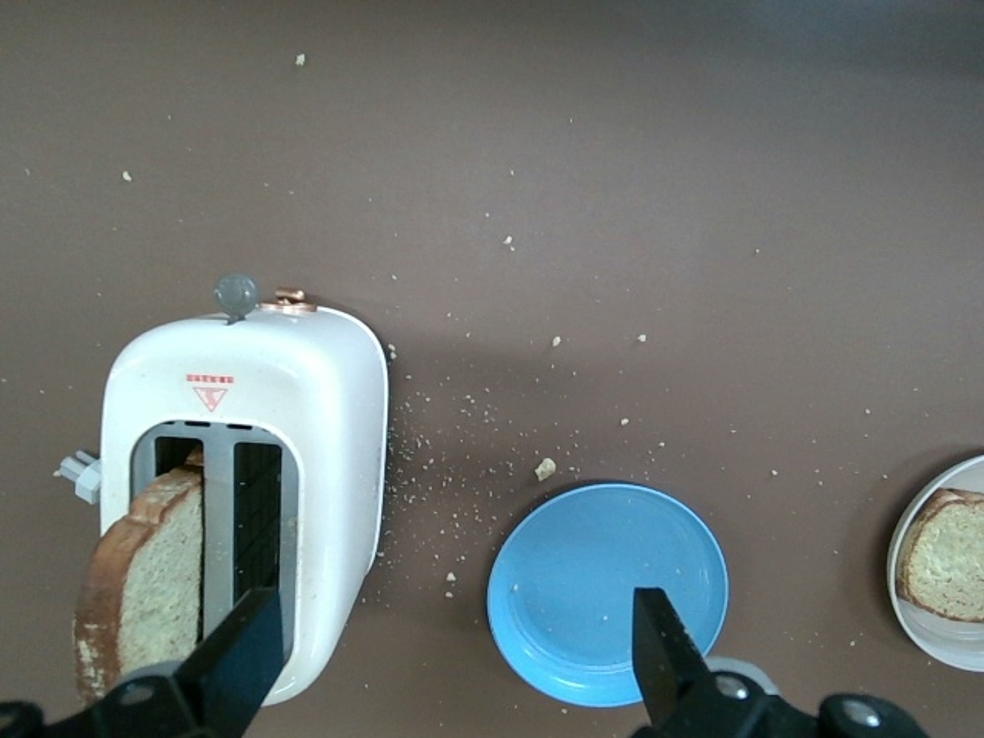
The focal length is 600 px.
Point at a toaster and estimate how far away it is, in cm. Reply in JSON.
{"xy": [274, 385], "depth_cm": 30.9}
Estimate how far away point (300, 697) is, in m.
0.517
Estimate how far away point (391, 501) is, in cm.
49.0
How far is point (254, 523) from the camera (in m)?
0.344
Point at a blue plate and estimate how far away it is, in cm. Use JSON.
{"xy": [569, 569], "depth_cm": 49.9}
